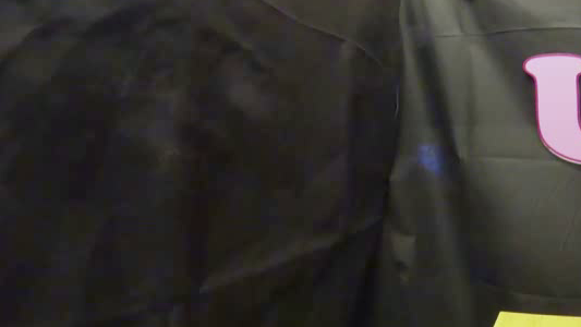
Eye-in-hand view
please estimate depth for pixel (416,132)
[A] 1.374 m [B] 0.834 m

B

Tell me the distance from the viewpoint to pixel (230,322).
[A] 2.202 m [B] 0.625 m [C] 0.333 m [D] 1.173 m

C

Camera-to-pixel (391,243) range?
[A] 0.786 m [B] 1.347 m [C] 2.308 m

A

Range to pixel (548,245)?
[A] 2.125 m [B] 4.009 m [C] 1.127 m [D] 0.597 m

D

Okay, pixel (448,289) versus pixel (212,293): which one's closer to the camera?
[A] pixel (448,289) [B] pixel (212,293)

B

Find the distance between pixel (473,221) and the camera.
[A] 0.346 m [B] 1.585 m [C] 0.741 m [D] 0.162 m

C

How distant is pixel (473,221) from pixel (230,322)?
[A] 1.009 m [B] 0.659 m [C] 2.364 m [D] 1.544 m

B

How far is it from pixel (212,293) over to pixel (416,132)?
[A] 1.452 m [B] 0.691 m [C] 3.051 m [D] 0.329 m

B

